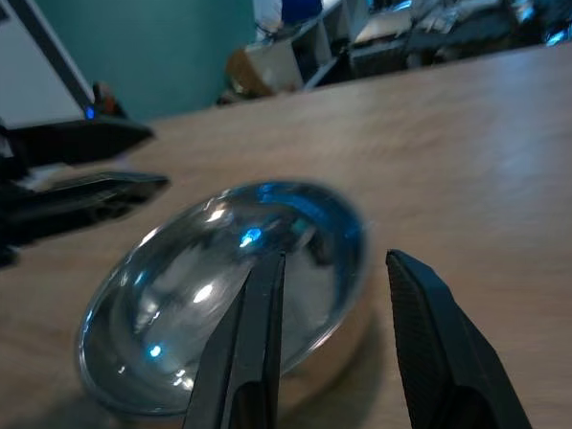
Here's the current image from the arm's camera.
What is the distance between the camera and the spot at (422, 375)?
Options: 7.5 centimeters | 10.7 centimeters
7.5 centimeters
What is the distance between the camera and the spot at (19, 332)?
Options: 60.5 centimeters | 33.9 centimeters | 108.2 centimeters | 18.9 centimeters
33.9 centimeters
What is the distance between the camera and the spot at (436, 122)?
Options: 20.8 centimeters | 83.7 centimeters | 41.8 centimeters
41.8 centimeters
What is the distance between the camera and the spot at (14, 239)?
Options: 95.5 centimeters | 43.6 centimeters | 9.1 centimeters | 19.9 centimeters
19.9 centimeters
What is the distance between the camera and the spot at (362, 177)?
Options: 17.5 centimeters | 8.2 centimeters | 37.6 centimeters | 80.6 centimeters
37.6 centimeters
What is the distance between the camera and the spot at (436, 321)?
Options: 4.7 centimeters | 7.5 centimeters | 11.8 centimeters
7.5 centimeters
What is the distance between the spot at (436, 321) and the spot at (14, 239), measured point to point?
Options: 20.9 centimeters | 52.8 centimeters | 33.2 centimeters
20.9 centimeters
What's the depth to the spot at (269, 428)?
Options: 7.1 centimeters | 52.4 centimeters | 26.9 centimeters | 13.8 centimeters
7.1 centimeters
